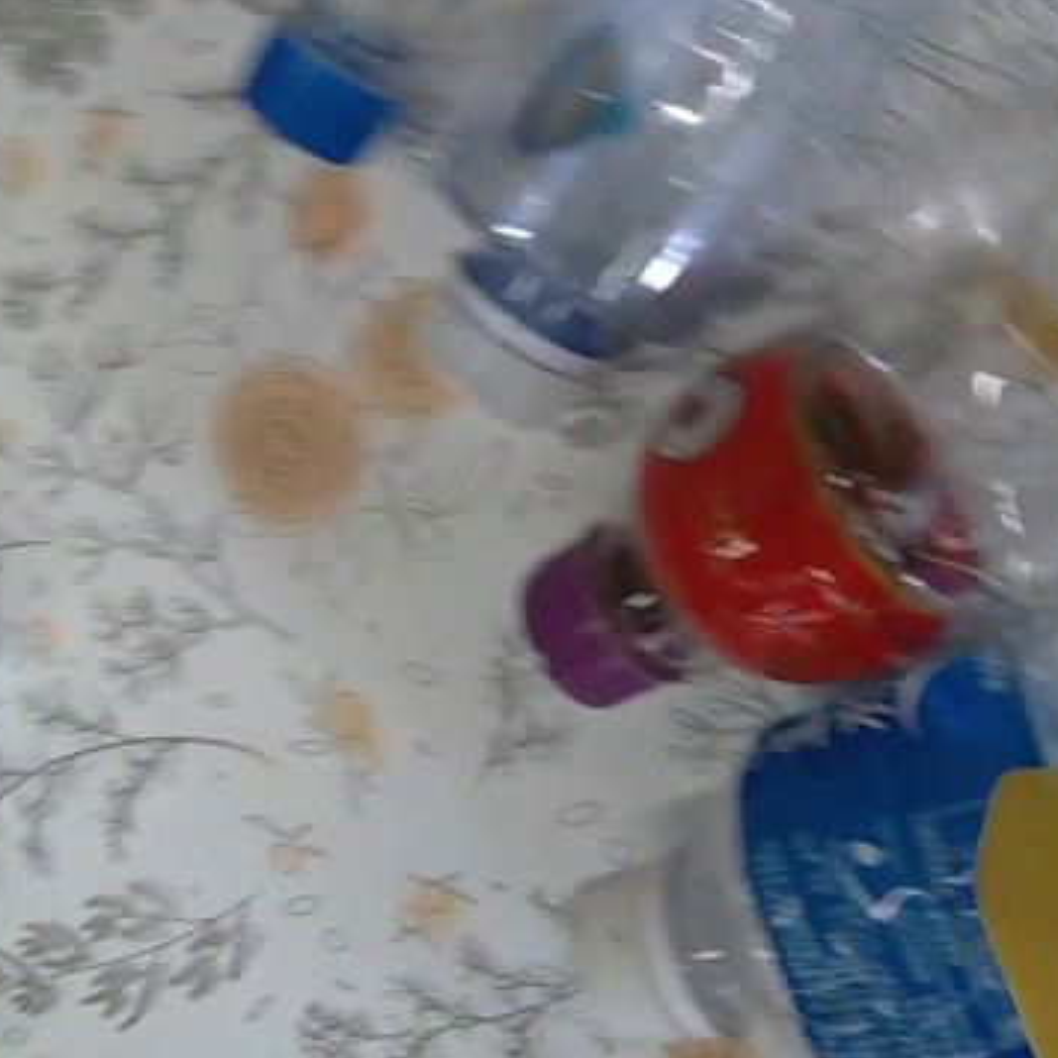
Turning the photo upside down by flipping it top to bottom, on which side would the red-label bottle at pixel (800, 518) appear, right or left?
right
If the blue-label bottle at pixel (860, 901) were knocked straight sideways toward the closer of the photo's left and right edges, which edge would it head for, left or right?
right
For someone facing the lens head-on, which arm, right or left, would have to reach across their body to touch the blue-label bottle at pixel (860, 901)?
right
